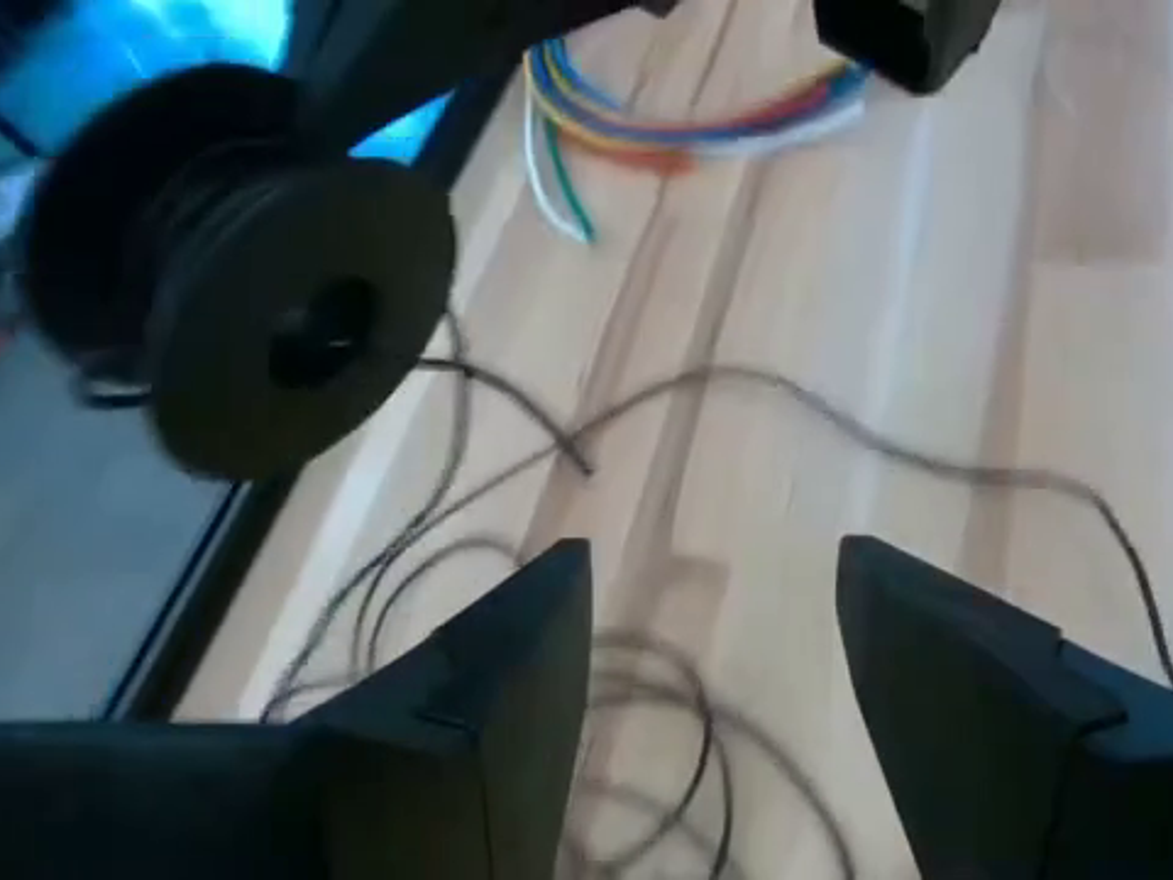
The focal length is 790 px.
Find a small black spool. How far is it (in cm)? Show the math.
Position in the image: (238, 260)
Edge pixels: (134, 401), (310, 157)
Apparent size = √((310 - 134)² + (401 - 157)²) = 301 px
True size ≈ 4.9 cm
Depth = focal length · true size / apparent size = 790 · 4.9 / 301 = 12.9 cm
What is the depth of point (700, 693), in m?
0.262
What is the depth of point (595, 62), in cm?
49.1
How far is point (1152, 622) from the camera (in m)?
0.225
